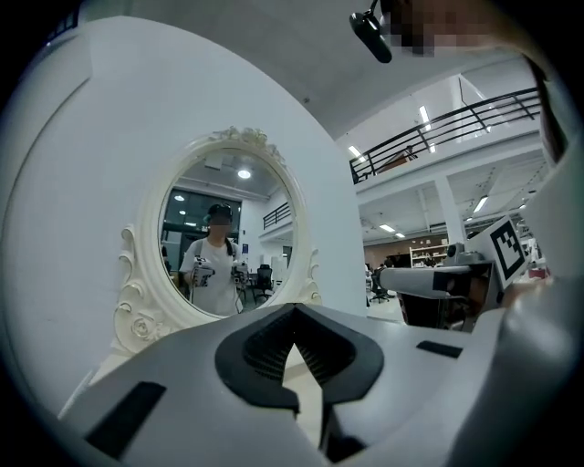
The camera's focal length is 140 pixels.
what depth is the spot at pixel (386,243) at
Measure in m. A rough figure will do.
5.04
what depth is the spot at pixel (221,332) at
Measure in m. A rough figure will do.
0.06
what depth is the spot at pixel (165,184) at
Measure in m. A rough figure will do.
0.29
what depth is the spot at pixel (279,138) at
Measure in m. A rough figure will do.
0.60
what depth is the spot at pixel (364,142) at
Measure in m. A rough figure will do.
3.76
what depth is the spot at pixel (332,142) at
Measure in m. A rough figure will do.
1.03
